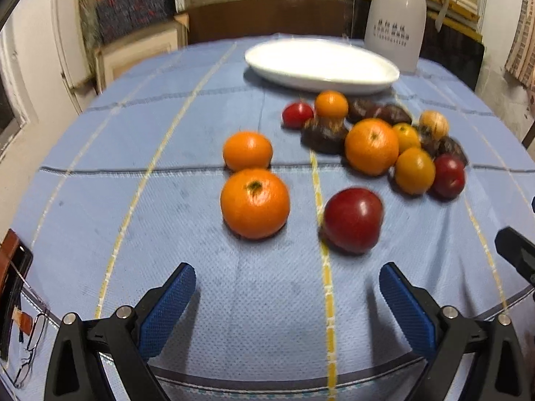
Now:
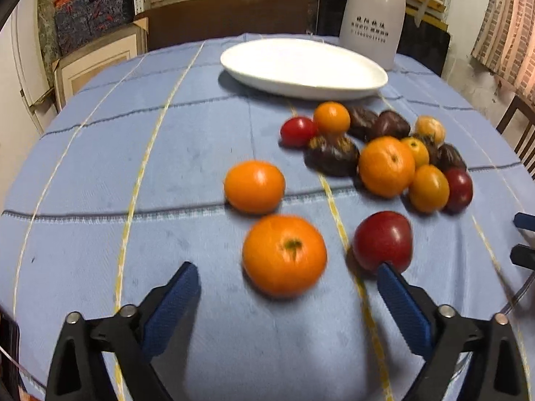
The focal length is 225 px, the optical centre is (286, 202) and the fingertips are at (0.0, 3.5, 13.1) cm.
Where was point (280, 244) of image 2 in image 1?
[245, 185]
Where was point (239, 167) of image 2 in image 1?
[236, 135]
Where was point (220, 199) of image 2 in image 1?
[221, 164]
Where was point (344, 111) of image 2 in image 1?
[342, 100]
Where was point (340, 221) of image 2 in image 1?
[319, 190]
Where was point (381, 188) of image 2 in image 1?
[362, 164]
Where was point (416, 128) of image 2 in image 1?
[420, 121]
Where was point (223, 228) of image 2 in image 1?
[217, 184]
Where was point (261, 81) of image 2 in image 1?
[277, 74]
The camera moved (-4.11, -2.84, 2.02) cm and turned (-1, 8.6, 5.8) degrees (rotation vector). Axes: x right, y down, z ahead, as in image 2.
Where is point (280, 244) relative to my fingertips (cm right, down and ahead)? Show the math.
In image 1: (245, 185)
Lens distortion: small
Corrected for the turn = (245, 185) rotated by (1, -8.6, -5.8) degrees = (207, 186)
Parallax in x = 207 − 280 = -73 px
Pixels from centre = 207 − 286 = -79 px
Depth = (focal length × move right − pixels from centre × move ahead) / parallax = (225 × (-4.11) − (-79) × 2.02) / (-73) = (-924.75 − (-159.58)) / (-73) = -765.17 / (-73) = 10.5 cm
Right of the camera = (x − centre x) × depth / focal length = (280 − 286) × 10.5 / 225 = -0.3 cm
Down from the camera = (y − centre y) × depth / focal length = (244 − 202) × 10.5 / 225 = 2.0 cm
From the fingertips = (right, down, depth) − fingertips = (-0.3, 2.0, 10.5) − (0.0, 3.5, 13.1) = (-0.3, -1.5, -2.6) cm
Between the fingers? no
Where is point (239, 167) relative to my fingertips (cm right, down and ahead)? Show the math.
In image 1: (236, 135)
Lens distortion: small
Corrected for the turn = (236, 135) rotated by (1, -8.6, -5.8) degrees = (191, 135)
Parallax in x = 191 − 239 = -48 px
Pixels from centre = 191 − 286 = -95 px
Depth = (focal length × move right − pixels from centre × move ahead) / parallax = (225 × (-4.11) − (-95) × 2.02) / (-48) = (-924.75 − (-191.9)) / (-48) = -732.85 / (-48) = 15.3 cm
Right of the camera ≈ -3.3 cm
Down from the camera ≈ -2.5 cm
From the fingertips = (right, down, depth) − fingertips = (-3.3, -2.5, 15.3) − (0.0, 3.5, 13.1) = (-3.3, -6.0, 2.2) cm
Between the fingers? no
